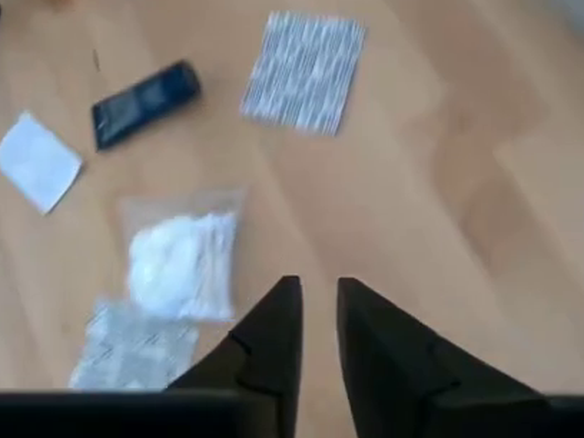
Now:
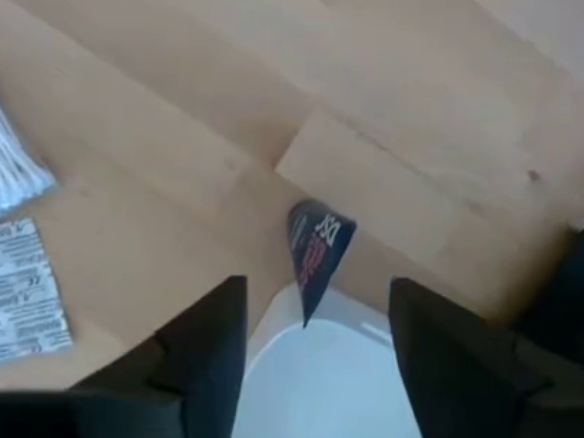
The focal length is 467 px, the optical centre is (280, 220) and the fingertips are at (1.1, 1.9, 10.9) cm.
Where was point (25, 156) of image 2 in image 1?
[225, 290]
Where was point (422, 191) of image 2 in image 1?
out of view
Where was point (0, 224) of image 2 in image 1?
[179, 324]
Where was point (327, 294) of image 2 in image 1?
out of view
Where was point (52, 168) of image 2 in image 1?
[237, 309]
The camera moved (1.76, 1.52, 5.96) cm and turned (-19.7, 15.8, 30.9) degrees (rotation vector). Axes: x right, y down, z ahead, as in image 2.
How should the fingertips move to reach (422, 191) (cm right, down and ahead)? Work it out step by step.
In image 1: out of view, so can't triangulate
Depth ~ 27.7 cm
Right of the camera = (x - centre x) * depth / focal length = (422 - 280) * 27.7 / 467 = 8.4 cm
Down from the camera = (y - centre y) * depth / focal length = (191 - 220) * 27.7 / 467 = -1.7 cm
From the fingertips = (right, down, depth) - fingertips = (8.4, -1.7, 27.7) - (1.1, 1.9, 10.9) = (7.3, -3.6, 16.8) cm
Is that point where the fingertips would close? no
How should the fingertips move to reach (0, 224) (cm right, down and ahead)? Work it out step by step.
In image 1: (179, 324)
Lens distortion: small
Without the rotation = (179, 324) rotated by (19.7, -15.8, -30.9) degrees = (75, 245)
Shift in x = 75 - 0 = 75 px
Pixels from centre = 75 - 280 = -205 px
Depth = (focal length * move right - pixels from centre * move ahead) / shift = (467 * 1.76 - (-205) * 5.96) / 75 = (821.92 - (-1221.8)) / 75 = 2043.72 / 75 = 27.2 cm
Right of the camera = (x - centre x) * depth / focal length = (0 - 280) * 27.2 / 467 = -16.3 cm
Down from the camera = (y - centre y) * depth / focal length = (224 - 220) * 27.2 / 467 = 0.2 cm
From the fingertips = (right, down, depth) - fingertips = (-16.3, 0.2, 27.2) - (1.1, 1.9, 10.9) = (-17.4, -1.7, 16.3) cm
Is that point where the fingertips would close? no
